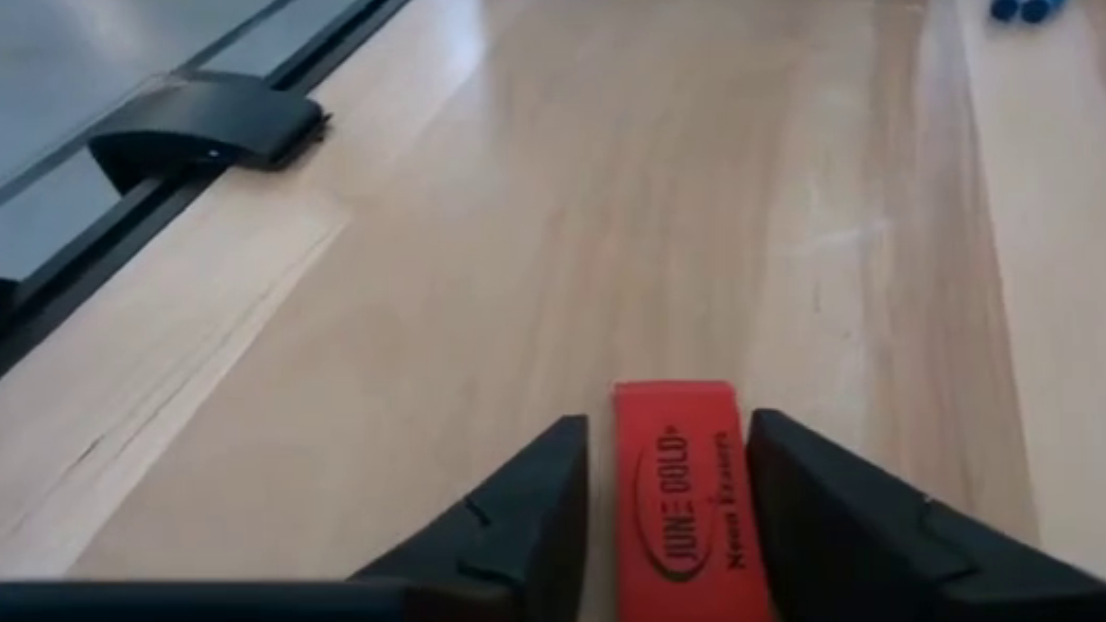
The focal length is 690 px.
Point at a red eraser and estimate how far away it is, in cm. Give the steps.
Position in the image: (694, 604)
Edge pixels: (618, 539), (756, 532)
Size in pixels = sqrt((756 - 618)**2 + (539 - 532)**2) = 138 px
Actual size ~ 1.8 cm
Depth = focal length * actual size / size in pixels = 690 * 1.8 / 138 = 9.0 cm
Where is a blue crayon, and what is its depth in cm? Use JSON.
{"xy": [1005, 9], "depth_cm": 21.2}
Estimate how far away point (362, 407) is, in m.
0.121
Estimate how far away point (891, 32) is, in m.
0.211
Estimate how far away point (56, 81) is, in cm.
187.6
